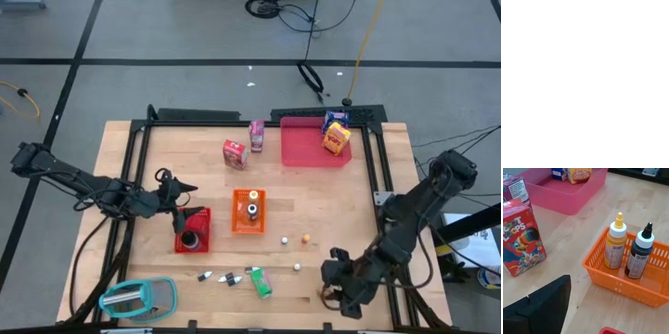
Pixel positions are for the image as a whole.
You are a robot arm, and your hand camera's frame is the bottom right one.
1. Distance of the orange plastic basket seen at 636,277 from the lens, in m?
approx. 0.314m
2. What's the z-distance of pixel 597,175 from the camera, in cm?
approx. 49.8cm
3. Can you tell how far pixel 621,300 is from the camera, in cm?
approx. 29.1cm
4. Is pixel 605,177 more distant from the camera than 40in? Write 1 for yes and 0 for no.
0
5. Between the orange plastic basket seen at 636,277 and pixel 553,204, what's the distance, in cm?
approx. 28.8cm
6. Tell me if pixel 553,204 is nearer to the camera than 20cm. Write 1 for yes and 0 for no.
0
